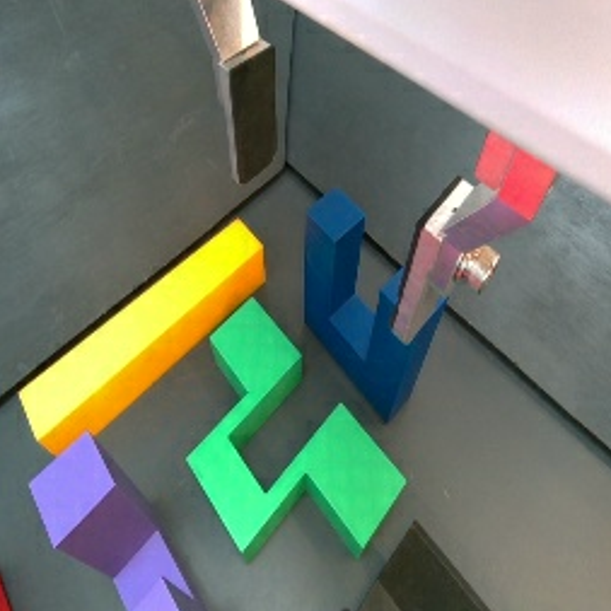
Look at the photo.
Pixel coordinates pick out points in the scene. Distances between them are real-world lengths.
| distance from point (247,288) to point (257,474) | 13 centimeters |
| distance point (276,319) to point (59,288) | 19 centimeters |
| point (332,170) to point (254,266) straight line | 12 centimeters |
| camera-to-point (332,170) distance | 39 centimeters |
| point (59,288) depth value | 31 centimeters |
